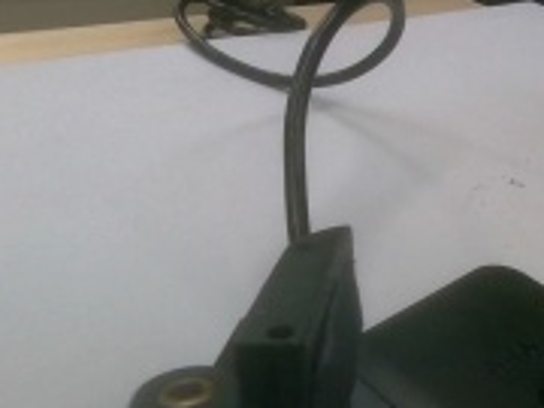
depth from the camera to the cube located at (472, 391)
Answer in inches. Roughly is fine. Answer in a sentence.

Relative to the camera, the cube located at (472, 391) sits at a depth of 5 in.

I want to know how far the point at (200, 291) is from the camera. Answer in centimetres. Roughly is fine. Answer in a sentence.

Along the camera's viewing axis, the point at (200, 291) is 24 cm out.

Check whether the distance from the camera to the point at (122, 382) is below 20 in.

Yes

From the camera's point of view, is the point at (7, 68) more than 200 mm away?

Yes

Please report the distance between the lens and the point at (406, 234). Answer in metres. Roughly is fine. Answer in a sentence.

In camera coordinates, the point at (406, 234) has a depth of 0.27 m.

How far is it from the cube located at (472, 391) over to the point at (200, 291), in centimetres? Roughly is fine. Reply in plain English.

Straight-line distance, the cube located at (472, 391) to the point at (200, 291): 13 cm.

